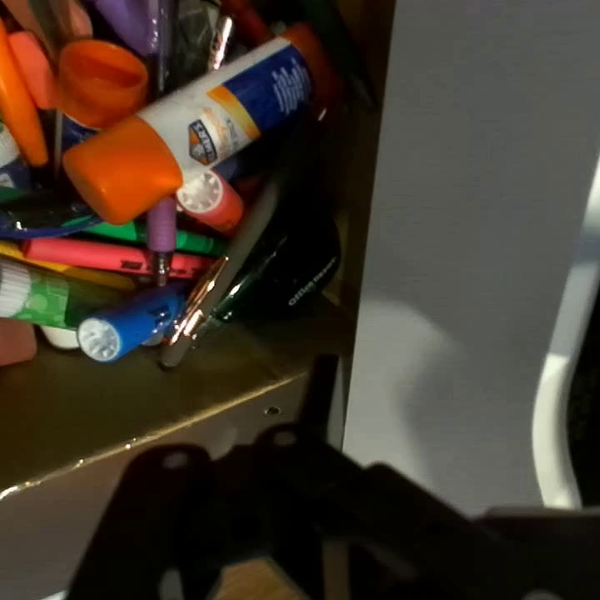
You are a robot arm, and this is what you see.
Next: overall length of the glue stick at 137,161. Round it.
10 cm
